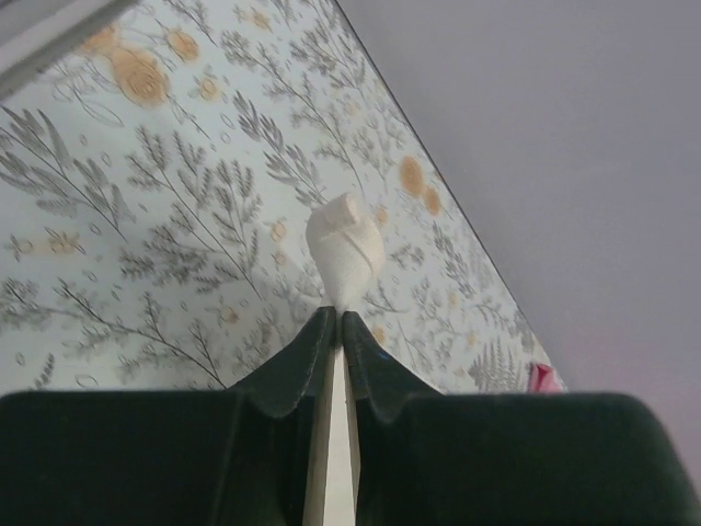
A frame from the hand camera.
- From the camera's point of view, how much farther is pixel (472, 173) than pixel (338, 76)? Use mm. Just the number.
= 107
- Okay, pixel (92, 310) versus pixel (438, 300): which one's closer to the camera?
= pixel (92, 310)
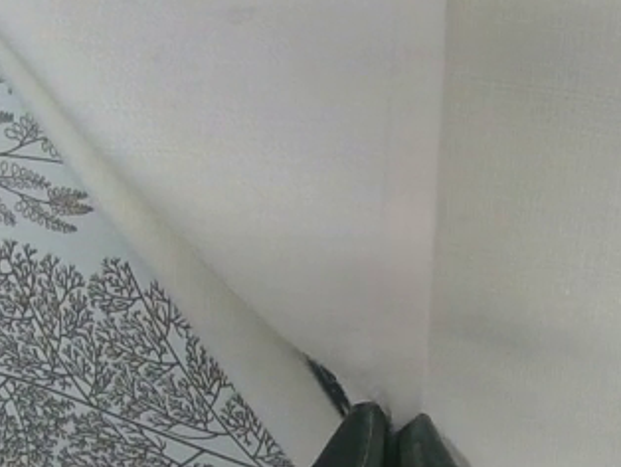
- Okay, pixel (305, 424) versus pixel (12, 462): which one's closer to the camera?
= pixel (305, 424)
